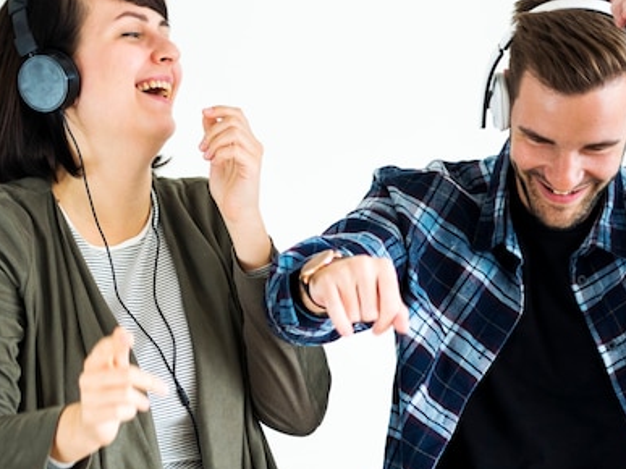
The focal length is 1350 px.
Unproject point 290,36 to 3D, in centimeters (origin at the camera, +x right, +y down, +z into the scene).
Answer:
(-5, -42, 287)

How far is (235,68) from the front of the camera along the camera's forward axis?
284 centimetres

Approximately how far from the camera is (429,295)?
1832 mm

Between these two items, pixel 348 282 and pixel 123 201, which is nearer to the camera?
pixel 348 282

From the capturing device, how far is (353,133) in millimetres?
2881

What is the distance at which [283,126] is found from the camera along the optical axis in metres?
2.85

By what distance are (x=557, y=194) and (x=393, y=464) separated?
420 millimetres

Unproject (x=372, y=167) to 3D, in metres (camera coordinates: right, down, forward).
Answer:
(0.13, -0.14, 2.89)

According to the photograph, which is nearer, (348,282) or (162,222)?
(348,282)

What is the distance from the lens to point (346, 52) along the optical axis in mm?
2898

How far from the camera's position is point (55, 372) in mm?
1745

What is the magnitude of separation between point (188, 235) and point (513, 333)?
0.47m

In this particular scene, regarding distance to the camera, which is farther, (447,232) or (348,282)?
(447,232)

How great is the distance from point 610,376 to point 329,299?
435 millimetres

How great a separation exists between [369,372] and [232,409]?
1.12m

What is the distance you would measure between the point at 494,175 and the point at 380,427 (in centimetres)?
118

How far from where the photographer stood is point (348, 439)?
9.54ft

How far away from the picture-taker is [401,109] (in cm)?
291

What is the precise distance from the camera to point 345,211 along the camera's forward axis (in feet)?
9.46

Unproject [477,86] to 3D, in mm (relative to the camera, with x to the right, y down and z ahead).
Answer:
(357, -321, 2915)

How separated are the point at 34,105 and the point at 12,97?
8cm
